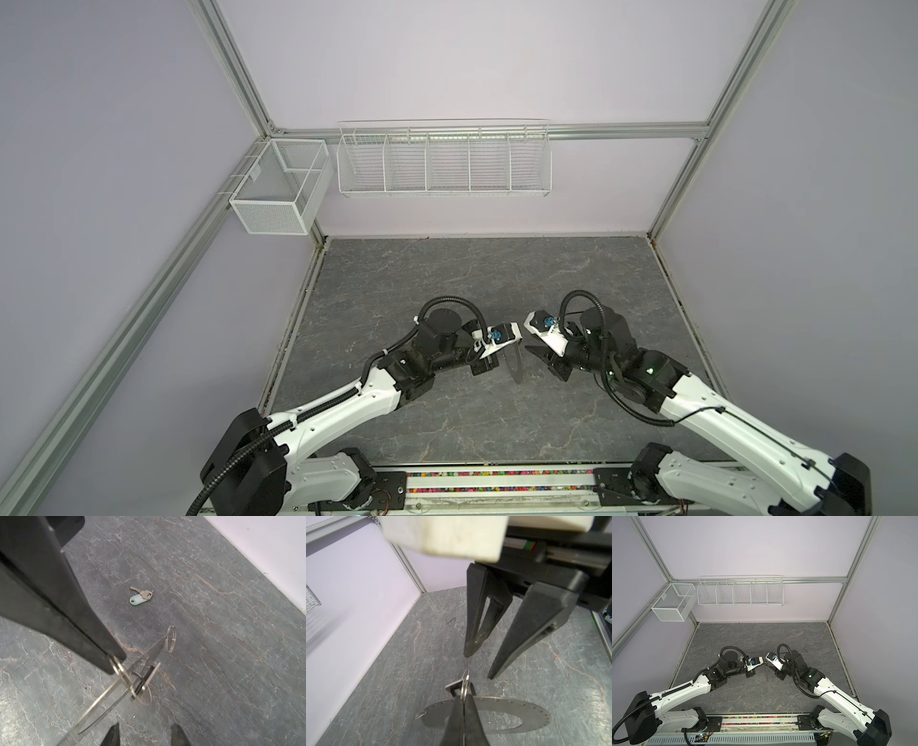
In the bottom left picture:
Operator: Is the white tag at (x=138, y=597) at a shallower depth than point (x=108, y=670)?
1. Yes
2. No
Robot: 2
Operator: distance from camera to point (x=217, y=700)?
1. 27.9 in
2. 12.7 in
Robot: 2
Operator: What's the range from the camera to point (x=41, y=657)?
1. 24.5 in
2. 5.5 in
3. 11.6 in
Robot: 3
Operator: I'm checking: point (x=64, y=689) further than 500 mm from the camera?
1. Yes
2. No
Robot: 2
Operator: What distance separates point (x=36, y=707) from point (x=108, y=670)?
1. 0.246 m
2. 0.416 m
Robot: 1
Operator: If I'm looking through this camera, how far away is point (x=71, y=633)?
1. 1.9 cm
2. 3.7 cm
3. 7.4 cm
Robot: 3
